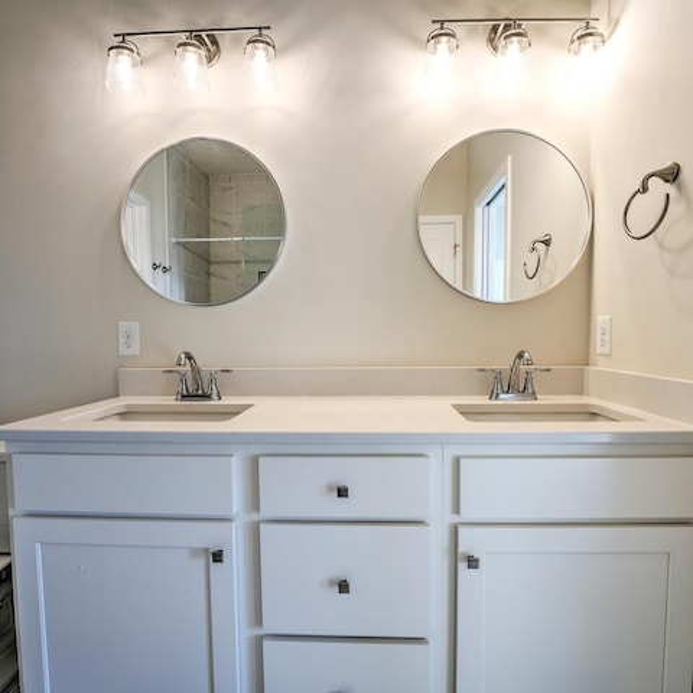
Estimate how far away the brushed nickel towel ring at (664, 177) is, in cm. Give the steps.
Edge pixels: (660, 167), (635, 240)
Actual span ≈ 19.2 cm
Apparent span = √((660 − 635)² + (240 − 167)²) = 77 px
Focal length ≈ 400 px
Depth = focal length × actual span ÷ apparent span = 400 × 19.2 ÷ 77 = 99.7 cm
